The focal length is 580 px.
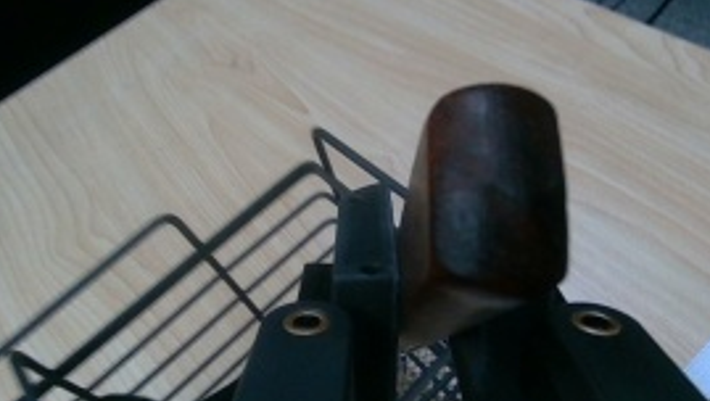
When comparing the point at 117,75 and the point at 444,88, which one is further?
the point at 117,75

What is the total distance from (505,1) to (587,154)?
0.508 feet

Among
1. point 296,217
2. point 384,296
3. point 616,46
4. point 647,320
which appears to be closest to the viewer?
point 384,296

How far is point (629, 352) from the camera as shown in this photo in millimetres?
66

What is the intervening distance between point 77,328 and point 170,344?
64 millimetres

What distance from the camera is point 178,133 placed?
16.35 inches

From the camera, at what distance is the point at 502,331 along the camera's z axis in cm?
7.8

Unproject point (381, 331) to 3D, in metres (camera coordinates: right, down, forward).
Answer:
(0.004, 0.018, 0.080)

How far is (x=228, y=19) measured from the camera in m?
0.484

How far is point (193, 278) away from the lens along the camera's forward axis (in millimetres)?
337

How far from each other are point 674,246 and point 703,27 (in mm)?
1135

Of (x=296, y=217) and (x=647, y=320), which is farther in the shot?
(x=296, y=217)

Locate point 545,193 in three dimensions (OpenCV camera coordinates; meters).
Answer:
(0.020, -0.001, 0.060)

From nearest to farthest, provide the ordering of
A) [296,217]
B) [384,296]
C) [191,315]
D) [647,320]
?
1. [384,296]
2. [647,320]
3. [191,315]
4. [296,217]

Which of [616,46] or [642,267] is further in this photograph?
[616,46]

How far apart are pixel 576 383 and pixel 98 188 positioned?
15.49 inches

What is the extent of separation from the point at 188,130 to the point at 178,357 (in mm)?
173

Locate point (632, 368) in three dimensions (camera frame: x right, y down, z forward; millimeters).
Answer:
(31, 19, 63)

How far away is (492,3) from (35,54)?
58.4 cm

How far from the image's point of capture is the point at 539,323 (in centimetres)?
7.6

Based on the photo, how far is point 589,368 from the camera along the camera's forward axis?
0.208 feet

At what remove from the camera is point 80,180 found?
0.409 m

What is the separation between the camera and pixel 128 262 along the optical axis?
354 mm
